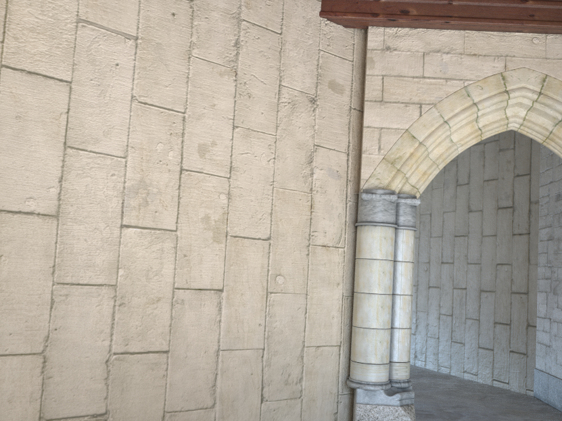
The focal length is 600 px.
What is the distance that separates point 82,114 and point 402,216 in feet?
7.29

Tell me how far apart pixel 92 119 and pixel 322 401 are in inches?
91.3

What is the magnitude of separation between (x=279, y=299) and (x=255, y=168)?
33.4 inches

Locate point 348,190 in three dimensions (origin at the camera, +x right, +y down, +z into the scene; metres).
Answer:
(0.48, -0.14, 4.25)

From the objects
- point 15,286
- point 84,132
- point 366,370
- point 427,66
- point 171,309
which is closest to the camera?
point 15,286

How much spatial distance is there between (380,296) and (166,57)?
2.03m

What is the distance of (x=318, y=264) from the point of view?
4.04 m

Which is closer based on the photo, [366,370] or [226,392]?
[226,392]

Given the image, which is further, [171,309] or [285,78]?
[285,78]

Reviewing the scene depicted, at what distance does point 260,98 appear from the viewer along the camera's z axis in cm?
381

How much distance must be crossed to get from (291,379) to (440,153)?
1.90 metres

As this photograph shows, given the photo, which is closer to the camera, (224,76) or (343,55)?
(224,76)

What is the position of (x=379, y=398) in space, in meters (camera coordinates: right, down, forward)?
(0.65, 1.24, 3.90)

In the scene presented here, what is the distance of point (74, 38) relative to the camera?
10.2 feet

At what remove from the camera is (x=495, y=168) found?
7179 millimetres

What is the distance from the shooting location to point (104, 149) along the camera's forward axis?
3170 millimetres

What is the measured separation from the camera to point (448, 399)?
5.89 metres

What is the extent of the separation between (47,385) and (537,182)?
5.51 m

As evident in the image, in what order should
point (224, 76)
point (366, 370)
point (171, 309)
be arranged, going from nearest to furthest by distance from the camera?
point (171, 309), point (224, 76), point (366, 370)

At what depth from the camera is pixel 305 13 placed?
4074 mm

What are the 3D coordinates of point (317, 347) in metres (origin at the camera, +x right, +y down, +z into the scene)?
(0.25, 0.92, 4.00)

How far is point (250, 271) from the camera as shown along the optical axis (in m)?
3.70

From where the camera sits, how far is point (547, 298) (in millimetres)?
6110
